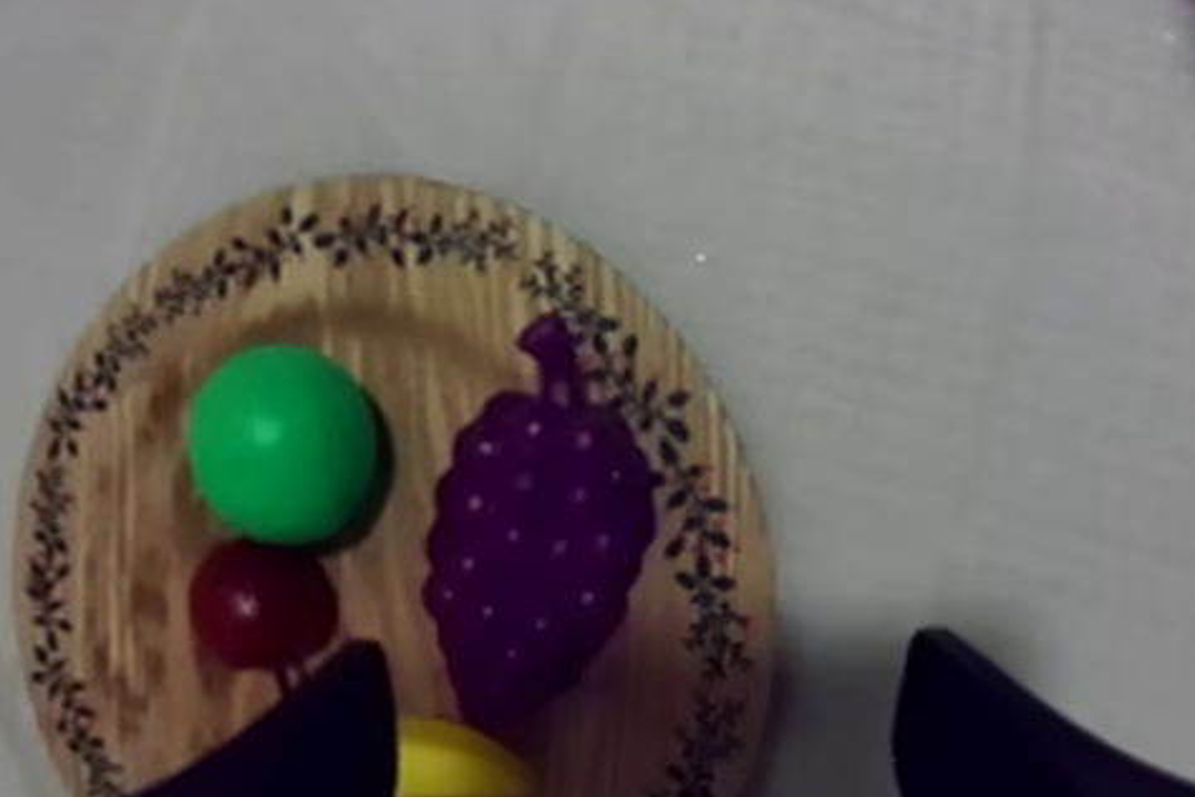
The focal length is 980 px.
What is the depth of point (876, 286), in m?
0.326
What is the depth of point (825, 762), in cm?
31.8
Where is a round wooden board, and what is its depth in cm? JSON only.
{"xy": [386, 230], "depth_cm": 35.8}
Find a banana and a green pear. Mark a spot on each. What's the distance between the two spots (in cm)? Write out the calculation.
Banana: at (452, 760), depth ~ 31.5 cm
Green pear: at (283, 440), depth ~ 30.1 cm
Difference across the image ~ 12.0 cm
Depth difference = 31.5 - 30.1 = 1.4 cm
Distance = sqrt(difference across the image**2 + depth difference**2) = sqrt(12.0**2 + 1.4**2) = 12.1 cm
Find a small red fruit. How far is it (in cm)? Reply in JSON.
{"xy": [263, 604], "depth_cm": 31.9}
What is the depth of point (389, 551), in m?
0.350
